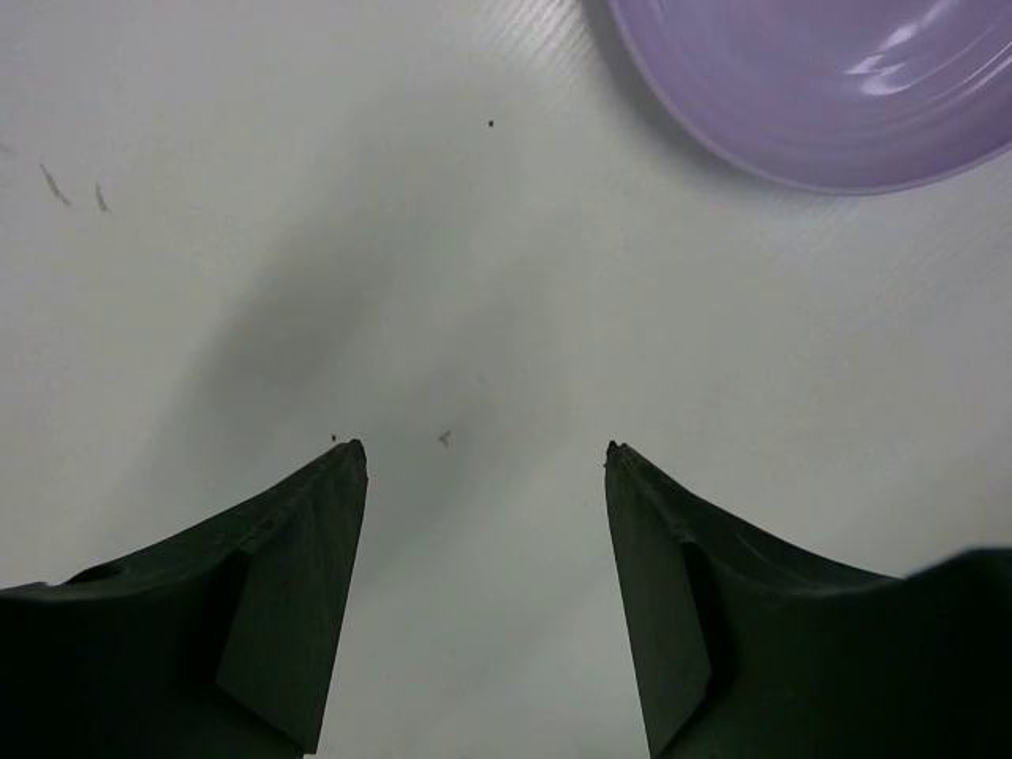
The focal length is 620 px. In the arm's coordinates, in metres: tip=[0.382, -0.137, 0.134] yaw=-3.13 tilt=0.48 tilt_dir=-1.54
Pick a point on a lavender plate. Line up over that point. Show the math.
Lavender plate: pixel (827, 95)
Spot straight below the gripper: (498, 313)
Gap right in the image ~ 0.123 m
Gap up in the image ~ 0.084 m
Image right, in the arm's axes = (cos(yaw), sin(yaw)) = (cos(-3.13), sin(-3.13)) = (-1.000, -0.012)
Image up, in the arm's axes = (-sin(yaw), cos(yaw)) = (0.012, -1.000)
Move = gap right * image right + gap up * image up = 0.123 * (-1.000, -0.012) + 0.084 * (0.012, -1.000) = (-0.122, -0.085) m
New position = tip + move = (0.382, -0.137) + (-0.122, -0.085) = (0.260, -0.222) m
Distance to move = sqrt((-0.122)**2 + (-0.085)**2) = 0.149 m
Lined up before the move (within 0.02 m)? 0.149 >= 0.02, so no
